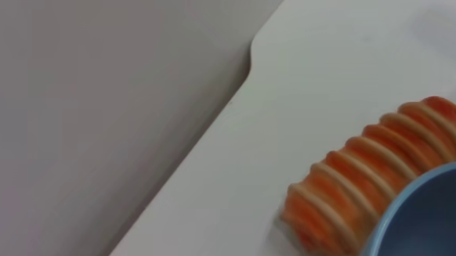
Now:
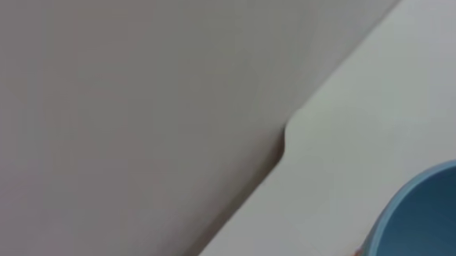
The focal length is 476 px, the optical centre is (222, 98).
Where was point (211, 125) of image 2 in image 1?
[157, 43]
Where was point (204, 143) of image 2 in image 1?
[151, 64]
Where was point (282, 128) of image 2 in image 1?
[248, 47]
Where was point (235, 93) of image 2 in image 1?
[180, 6]
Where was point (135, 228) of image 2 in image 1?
[84, 161]
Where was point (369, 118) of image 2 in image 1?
[339, 23]
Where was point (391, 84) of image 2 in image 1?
out of view
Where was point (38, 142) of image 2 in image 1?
out of view
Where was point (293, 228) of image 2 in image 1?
[261, 144]
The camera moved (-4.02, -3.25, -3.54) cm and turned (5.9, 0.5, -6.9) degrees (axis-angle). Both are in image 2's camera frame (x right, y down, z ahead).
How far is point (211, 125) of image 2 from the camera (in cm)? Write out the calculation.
Same point in image 1: (157, 43)
Lens distortion: small
With the camera's turn undone = (157, 43) rotated by (-5.9, -0.5, 6.9) degrees = (157, 85)
Parallax in x = 157 - 211 = -54 px
Pixels from centre = 157 - 222 = -65 px
Depth = (focal length × move right - pixels from centre × move ahead) / parallax = (476 × (-4.02) - (-65) × (-3.54)) / (-54) = (-1913.52 - 230.1) / (-54) = -2143.62 / (-54) = 39.7 cm
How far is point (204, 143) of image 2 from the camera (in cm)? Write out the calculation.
Same point in image 1: (151, 64)
Lens distortion: small
With the camera's turn undone = (151, 64) rotated by (-5.9, -0.5, 6.9) degrees = (149, 104)
Parallax in x = 149 - 204 = -55 px
Pixels from centre = 149 - 222 = -73 px
Depth = (focal length × move right - pixels from centre × move ahead) / parallax = (476 × (-4.02) - (-73) × (-3.54)) / (-55) = (-1913.52 - 258.42) / (-55) = -2171.94 / (-55) = 39.5 cm
